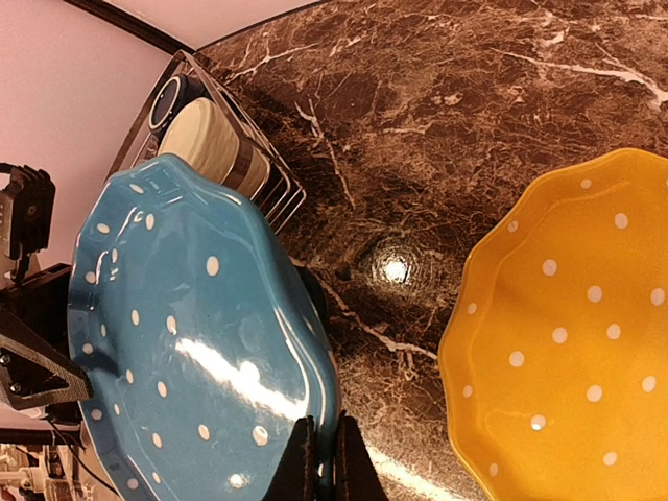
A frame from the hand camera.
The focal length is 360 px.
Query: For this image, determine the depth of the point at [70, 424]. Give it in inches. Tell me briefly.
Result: About 19.0 inches from the camera.
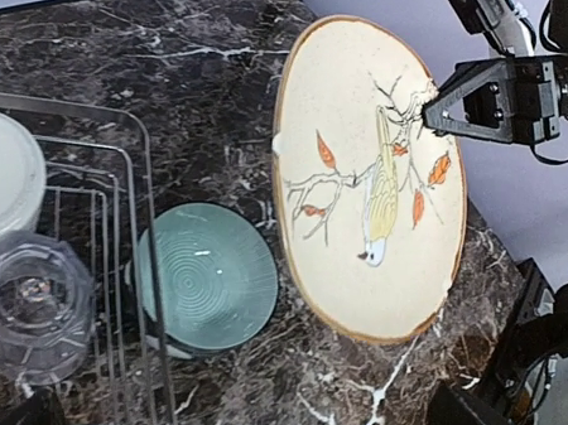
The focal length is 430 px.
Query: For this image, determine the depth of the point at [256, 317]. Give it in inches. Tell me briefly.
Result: About 12.4 inches from the camera.
